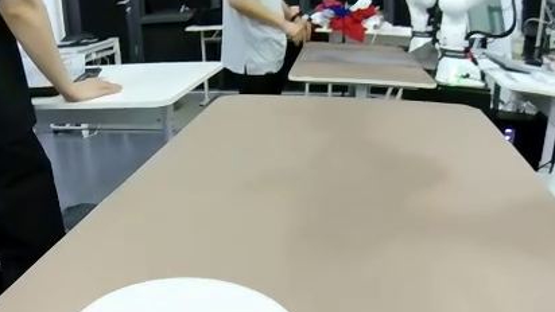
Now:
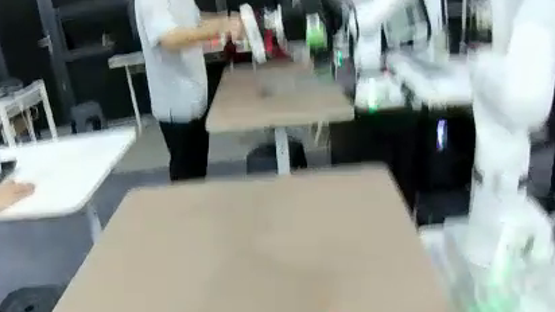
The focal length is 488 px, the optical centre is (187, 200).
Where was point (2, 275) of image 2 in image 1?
hidden
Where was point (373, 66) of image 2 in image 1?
[457, 47]
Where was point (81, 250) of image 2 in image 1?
hidden
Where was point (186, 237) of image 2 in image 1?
[284, 126]
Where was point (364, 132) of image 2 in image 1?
hidden
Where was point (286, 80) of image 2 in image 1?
[367, 55]
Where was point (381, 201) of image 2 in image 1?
[476, 126]
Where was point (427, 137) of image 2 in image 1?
hidden
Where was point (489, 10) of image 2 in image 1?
out of view
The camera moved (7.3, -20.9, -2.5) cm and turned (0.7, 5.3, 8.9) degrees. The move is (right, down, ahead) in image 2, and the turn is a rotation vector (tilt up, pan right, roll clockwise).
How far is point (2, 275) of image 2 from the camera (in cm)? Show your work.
Match in image 1: hidden, so can't triangulate
Depth: about 279.8 cm
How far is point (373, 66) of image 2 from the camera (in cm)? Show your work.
Match in image 1: (457, 47)
Lens distortion: too large to triangulate
Depth: about 179.6 cm
